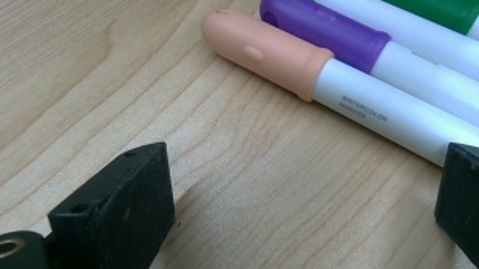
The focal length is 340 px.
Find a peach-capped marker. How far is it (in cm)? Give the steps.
Location: (263, 51)
Opposite edges: (392, 137), (412, 96)
Apparent size = √((412 - 392)² + (137 - 96)²) = 46 px
Physical size ≈ 1.4 cm
Distance = focal length × physical size / apparent size = 340 × 1.4 / 46 = 10.3 cm
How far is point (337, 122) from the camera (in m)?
0.11
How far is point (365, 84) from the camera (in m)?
0.10
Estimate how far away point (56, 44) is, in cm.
12.8
